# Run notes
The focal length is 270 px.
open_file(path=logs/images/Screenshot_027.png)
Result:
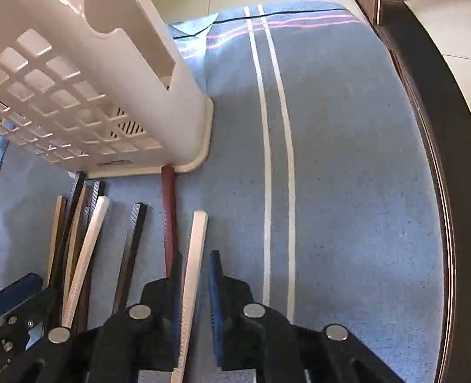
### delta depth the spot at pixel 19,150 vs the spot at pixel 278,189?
82 millimeters

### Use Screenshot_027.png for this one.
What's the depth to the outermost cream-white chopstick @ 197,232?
151 millimeters

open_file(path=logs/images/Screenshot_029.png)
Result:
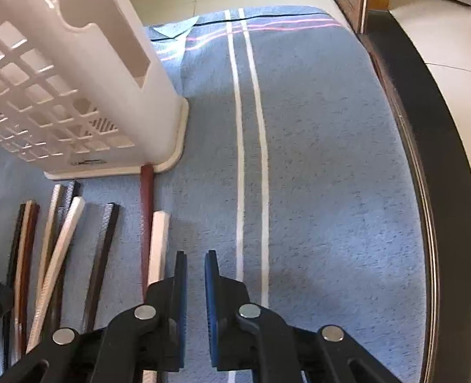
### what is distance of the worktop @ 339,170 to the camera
138 millimeters

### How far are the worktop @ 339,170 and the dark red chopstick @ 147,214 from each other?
117 millimeters

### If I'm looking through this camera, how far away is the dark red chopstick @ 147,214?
161 millimeters

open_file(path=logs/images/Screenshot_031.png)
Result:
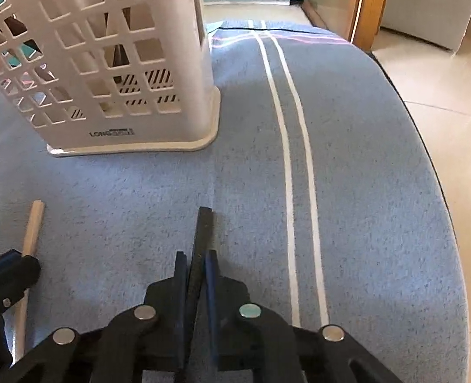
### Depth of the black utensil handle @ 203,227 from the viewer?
127 millimeters

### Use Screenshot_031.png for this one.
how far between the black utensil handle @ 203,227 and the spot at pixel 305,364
80 millimeters

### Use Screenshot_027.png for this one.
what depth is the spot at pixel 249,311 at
79 millimeters

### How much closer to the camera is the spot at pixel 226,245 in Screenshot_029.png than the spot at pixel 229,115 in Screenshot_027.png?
36 millimeters

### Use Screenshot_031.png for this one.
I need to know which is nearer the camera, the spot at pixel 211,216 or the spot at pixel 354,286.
the spot at pixel 354,286

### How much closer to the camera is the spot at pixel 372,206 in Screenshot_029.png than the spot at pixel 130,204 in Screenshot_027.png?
62 millimeters

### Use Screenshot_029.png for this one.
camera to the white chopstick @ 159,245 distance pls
150 millimeters

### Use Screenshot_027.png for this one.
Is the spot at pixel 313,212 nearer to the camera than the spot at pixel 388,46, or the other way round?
the spot at pixel 313,212

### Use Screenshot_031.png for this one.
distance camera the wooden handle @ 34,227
129 millimeters

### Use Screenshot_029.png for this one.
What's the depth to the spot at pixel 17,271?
166 millimeters

